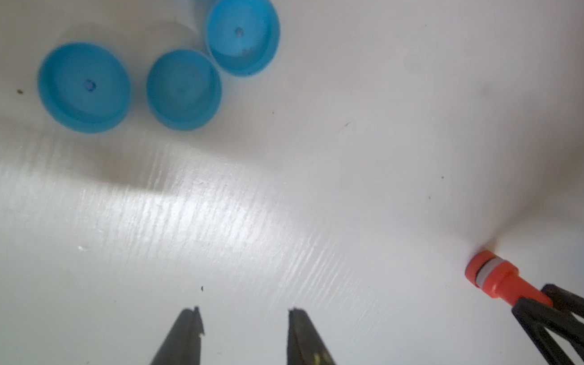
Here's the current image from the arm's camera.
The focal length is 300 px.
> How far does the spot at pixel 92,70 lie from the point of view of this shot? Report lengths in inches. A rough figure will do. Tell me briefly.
Along the camera's viewing axis, the spot at pixel 92,70 is 3 in out.
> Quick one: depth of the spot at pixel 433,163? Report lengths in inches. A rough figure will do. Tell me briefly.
The camera sees the spot at pixel 433,163 at a depth of 7 in.
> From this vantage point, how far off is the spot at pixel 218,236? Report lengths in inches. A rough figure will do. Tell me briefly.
In this image, the depth of the spot at pixel 218,236 is roughly 5 in.
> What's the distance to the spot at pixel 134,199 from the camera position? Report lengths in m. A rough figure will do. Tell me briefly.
The depth of the spot at pixel 134,199 is 0.11 m.
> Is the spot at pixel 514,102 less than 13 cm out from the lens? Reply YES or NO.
NO
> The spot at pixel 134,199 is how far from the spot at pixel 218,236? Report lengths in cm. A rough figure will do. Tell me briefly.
The distance from the spot at pixel 218,236 to the spot at pixel 134,199 is 4 cm.
